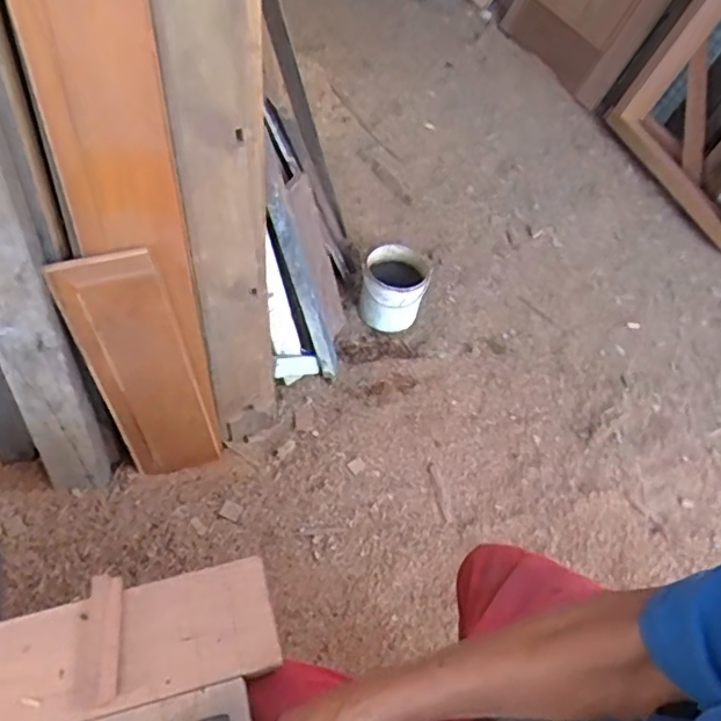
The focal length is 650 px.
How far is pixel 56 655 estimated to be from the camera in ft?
1.950

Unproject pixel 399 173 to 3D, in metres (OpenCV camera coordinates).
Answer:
(0.138, -0.664, 2.309)

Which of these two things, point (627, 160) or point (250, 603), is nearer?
point (250, 603)

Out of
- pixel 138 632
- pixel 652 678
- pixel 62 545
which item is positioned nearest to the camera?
pixel 652 678

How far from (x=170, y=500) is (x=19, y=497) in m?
0.327

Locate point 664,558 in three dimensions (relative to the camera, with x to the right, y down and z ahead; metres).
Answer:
(0.741, 0.481, 1.586)

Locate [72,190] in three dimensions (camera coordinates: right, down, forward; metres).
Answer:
(-0.456, -0.269, 1.030)

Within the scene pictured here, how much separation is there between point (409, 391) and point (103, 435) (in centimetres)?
76.7

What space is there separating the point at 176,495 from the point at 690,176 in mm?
2211

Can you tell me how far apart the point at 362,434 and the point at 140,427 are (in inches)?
21.34

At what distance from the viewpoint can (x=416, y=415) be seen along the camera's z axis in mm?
1691

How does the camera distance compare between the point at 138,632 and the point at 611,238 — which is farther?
the point at 611,238

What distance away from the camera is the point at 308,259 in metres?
1.613

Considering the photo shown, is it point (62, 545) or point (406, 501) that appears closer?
point (62, 545)

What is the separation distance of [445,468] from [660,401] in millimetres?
694

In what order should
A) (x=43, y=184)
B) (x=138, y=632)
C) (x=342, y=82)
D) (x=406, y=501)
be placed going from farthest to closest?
(x=342, y=82)
(x=406, y=501)
(x=43, y=184)
(x=138, y=632)

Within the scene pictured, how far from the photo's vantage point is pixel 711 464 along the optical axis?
1722mm

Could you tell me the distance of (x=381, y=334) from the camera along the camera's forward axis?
186.5cm

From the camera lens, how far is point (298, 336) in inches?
64.52

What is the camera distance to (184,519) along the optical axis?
145.0 centimetres

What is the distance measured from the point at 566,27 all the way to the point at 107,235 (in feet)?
6.590

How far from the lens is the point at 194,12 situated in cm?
89.6

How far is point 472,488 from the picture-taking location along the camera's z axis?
5.218 ft
